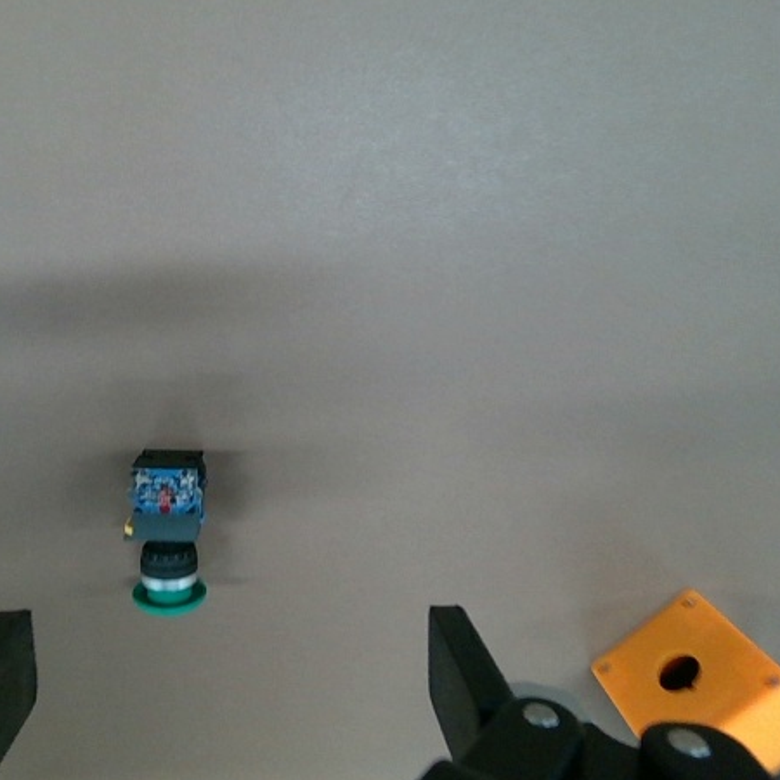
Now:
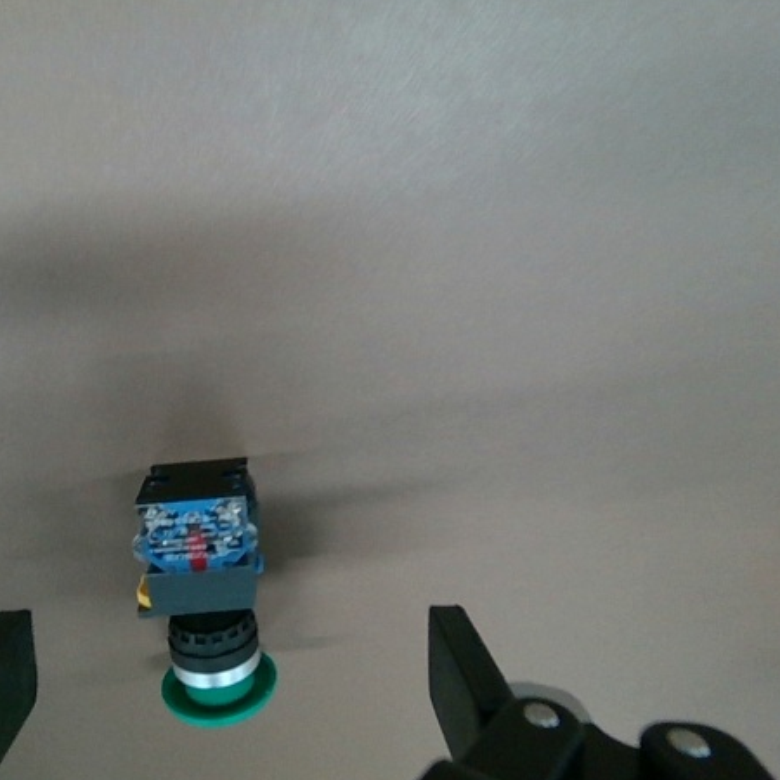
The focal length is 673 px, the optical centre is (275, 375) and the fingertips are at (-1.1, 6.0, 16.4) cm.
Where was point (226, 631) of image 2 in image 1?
[177, 554]
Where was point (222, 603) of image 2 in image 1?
[177, 537]
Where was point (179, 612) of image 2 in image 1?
[150, 539]
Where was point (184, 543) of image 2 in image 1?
[157, 495]
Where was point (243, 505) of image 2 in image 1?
[195, 475]
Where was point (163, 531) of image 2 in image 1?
[146, 486]
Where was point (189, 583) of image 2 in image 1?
[158, 521]
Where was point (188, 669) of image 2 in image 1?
[150, 577]
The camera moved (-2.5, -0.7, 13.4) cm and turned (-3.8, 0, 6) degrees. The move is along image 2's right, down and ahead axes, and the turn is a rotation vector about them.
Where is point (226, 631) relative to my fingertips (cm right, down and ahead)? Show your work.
Match in image 1: (177, 554)
Lens distortion: small
Corrected for the turn = (177, 554) rotated by (3.8, 0, -6) degrees = (195, 516)
Shift in y = 516 - 631 = -115 px
Pixels from centre = 516 - 375 = 141 px
Depth = (focal length * move down - pixels from centre * move ahead) / shift = (673 * (-0.7) - 141 * 13.4) / (-115) = (-471.1 - 1889.4) / (-115) = -2360.5 / (-115) = 20.5 cm
Right of the camera = (x - centre x) * depth / focal length = (226 - 275) * 20.5 / 673 = -1.5 cm
Down from the camera = (y - centre y) * depth / focal length = (631 - 375) * 20.5 / 673 = 7.8 cm
Offset = (right, down, depth) - fingertips = (-1.5, 7.8, 20.5) - (-1.1, 6.0, 16.4) = (-0.4, 1.8, 4.1) cm
If I closed now, would that point be between the fingertips? no
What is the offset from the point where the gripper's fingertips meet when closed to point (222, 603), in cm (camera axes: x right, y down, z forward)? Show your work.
Match in image 1: (177, 537)
Lens distortion: small
Corrected for the turn = (177, 537) rotated by (3.8, 0, -6) degrees = (193, 500)
Shift in y = 500 - 603 = -103 px
Pixels from centre = 500 - 375 = 125 px
Depth = (focal length * move down - pixels from centre * move ahead) / shift = (673 * (-0.7) - 125 * 13.4) / (-103) = (-471.1 - 1675) / (-103) = -2146.1 / (-103) = 20.8 cm
Right of the camera = (x - centre x) * depth / focal length = (222 - 275) * 20.8 / 673 = -1.6 cm
Down from the camera = (y - centre y) * depth / focal length = (603 - 375) * 20.8 / 673 = 7.0 cm
Offset = (right, down, depth) - fingertips = (-1.6, 7.0, 20.8) - (-1.1, 6.0, 16.4) = (-0.5, 1.0, 4.4) cm
If I closed now, would that point be between the fingertips? no
